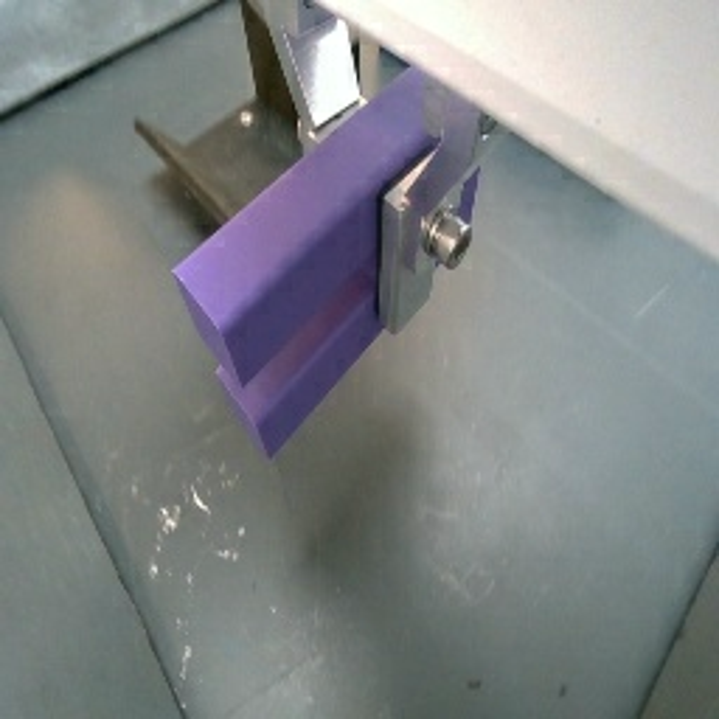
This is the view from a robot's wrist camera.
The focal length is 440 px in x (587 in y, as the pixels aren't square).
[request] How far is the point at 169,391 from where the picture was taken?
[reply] 0.242 m.
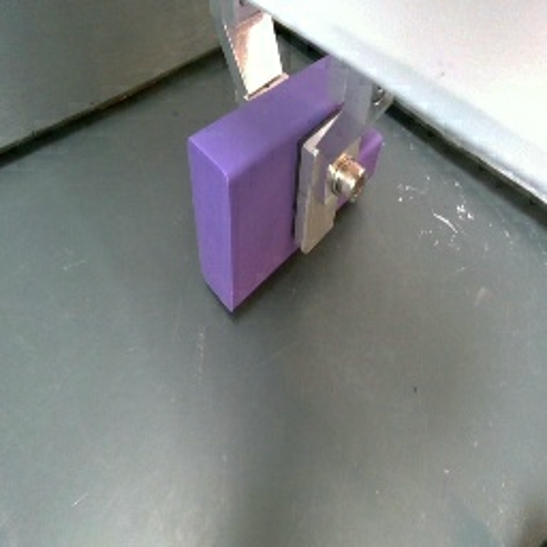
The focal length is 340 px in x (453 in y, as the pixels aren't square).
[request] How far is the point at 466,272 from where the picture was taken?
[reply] 0.167 m.
